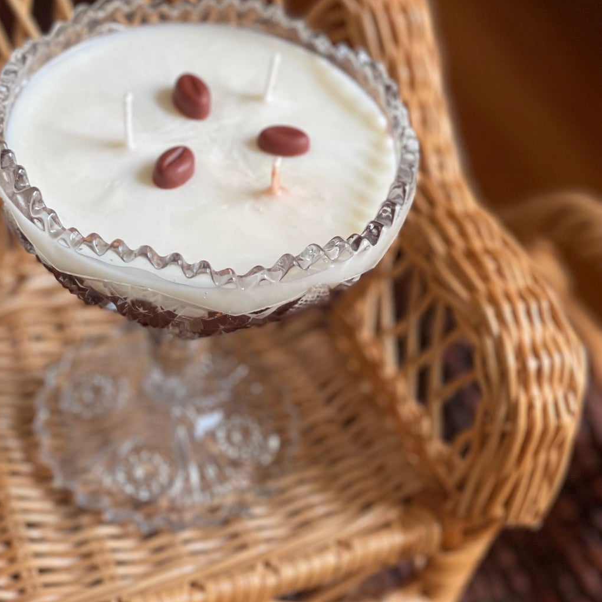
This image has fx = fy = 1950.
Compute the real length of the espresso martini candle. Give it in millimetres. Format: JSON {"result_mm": 107}
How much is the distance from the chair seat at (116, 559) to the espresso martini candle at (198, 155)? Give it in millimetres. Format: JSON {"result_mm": 134}
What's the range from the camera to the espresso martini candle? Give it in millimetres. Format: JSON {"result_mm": 535}
